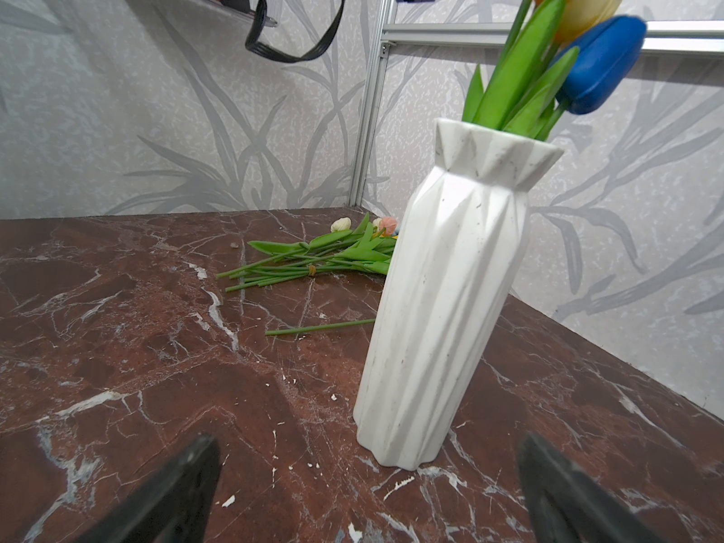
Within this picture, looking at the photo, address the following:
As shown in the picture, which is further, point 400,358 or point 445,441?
point 445,441

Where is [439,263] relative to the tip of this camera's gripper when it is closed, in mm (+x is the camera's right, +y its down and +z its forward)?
(45, -55, 82)

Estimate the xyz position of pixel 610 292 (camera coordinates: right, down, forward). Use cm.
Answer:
(40.4, 3.2, 49.2)

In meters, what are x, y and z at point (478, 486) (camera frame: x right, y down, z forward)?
(0.096, 0.167, 0.250)

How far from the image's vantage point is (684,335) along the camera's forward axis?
432 millimetres

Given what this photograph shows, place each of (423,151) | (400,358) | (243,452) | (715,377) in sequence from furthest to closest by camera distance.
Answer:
(423,151)
(715,377)
(243,452)
(400,358)

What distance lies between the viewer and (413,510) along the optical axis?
0.742 ft

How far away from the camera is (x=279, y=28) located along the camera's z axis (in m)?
0.634

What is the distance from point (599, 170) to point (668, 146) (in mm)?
79

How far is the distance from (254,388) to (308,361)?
0.061 m

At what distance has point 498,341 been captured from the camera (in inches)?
17.03

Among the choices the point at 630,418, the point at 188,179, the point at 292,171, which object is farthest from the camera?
the point at 292,171

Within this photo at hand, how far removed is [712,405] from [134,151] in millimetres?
1001

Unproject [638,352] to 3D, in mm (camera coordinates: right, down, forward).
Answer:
(433, 119, 472)

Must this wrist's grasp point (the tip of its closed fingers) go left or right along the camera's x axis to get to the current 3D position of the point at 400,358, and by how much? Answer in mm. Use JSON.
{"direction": "right", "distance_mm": 26}

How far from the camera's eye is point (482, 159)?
0.509 feet

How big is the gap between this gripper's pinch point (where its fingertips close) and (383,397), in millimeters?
143

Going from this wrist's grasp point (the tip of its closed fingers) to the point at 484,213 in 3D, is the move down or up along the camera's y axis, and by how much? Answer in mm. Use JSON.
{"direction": "up", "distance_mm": 80}

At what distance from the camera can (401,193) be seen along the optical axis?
0.804 m

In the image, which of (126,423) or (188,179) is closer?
(126,423)

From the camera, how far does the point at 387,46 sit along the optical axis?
0.752 metres

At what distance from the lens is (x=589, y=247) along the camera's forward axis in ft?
1.663

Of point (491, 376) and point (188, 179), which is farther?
point (188, 179)

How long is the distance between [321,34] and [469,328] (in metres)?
0.740

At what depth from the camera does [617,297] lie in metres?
0.485

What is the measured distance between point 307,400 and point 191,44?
624 millimetres

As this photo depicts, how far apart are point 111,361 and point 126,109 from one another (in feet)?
1.542
